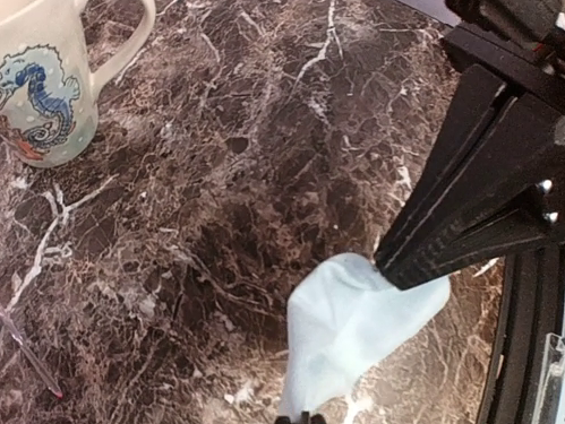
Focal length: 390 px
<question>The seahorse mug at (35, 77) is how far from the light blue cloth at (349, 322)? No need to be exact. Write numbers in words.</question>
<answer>two hundred millimetres</answer>
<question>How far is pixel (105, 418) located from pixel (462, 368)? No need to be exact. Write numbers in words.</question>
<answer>two hundred forty-five millimetres</answer>
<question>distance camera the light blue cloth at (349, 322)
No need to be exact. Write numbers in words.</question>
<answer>one hundred thirty-seven millimetres</answer>
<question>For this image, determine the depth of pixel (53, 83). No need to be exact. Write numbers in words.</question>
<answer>one hundred eighty-eight millimetres</answer>
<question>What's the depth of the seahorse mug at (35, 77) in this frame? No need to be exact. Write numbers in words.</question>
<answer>one hundred seventy-four millimetres</answer>
